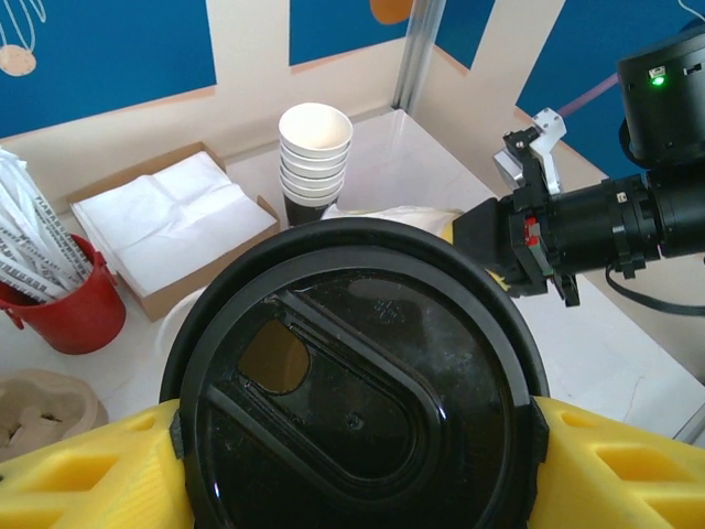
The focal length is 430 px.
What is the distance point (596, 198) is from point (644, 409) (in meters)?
0.440

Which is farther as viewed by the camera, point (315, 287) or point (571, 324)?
point (571, 324)

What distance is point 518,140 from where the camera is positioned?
0.335m

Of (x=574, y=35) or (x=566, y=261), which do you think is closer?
(x=566, y=261)

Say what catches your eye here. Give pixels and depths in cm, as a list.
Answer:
- takeout coffee (353, 409): 9.1 cm
- red pot (69, 314): 45.2 cm

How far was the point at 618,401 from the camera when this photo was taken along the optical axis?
22.24 inches

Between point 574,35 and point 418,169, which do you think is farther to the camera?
point 418,169

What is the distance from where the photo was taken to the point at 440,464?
87mm

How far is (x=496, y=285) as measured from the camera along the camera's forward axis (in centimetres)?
9.3

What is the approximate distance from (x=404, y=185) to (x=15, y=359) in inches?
23.59

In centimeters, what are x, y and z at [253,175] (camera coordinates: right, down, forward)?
(-16.5, -14.6, 72.1)

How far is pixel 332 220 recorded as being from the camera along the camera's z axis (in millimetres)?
94

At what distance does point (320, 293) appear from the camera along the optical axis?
0.093m

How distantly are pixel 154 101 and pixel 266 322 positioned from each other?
0.630 m

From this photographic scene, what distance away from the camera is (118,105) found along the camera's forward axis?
0.583m

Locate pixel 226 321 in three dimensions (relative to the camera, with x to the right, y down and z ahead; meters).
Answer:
(-0.026, 0.012, 0.088)

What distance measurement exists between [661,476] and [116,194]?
672 mm

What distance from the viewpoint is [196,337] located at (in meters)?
0.092
